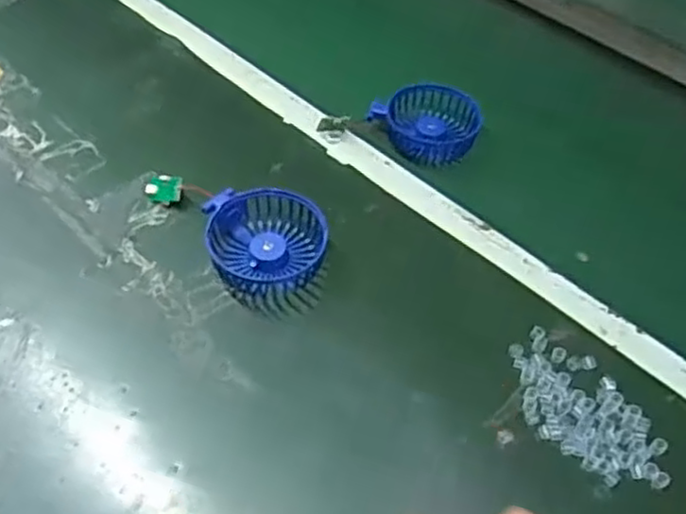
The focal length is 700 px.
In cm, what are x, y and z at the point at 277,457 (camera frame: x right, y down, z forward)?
(-4.4, 13.4, 46.8)

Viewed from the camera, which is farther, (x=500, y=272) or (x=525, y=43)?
(x=525, y=43)

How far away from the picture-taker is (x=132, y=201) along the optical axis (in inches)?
22.63

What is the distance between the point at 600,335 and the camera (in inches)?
20.31

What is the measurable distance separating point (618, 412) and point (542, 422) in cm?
5.3

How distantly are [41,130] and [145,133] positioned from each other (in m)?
0.092

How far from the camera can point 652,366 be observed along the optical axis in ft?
1.645

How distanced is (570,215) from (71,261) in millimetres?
538

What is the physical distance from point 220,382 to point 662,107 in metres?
0.568

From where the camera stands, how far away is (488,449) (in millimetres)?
456

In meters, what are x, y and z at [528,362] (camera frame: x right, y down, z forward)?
(0.129, 0.073, 0.489)

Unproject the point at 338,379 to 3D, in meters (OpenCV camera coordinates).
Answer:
(-0.003, 0.086, 0.492)

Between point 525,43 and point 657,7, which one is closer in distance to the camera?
point 525,43

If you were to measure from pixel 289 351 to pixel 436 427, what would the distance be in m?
0.115

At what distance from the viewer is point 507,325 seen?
1.661 feet

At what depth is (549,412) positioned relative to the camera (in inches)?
18.35

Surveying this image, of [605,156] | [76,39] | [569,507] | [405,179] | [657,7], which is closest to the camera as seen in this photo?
[569,507]

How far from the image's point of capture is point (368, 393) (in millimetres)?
486

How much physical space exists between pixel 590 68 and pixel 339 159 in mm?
393

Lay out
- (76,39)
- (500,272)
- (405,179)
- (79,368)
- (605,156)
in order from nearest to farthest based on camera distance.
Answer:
1. (79,368)
2. (500,272)
3. (405,179)
4. (76,39)
5. (605,156)

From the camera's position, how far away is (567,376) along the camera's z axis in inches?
18.96

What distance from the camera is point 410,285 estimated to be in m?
0.527

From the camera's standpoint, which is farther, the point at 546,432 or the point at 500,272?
the point at 500,272
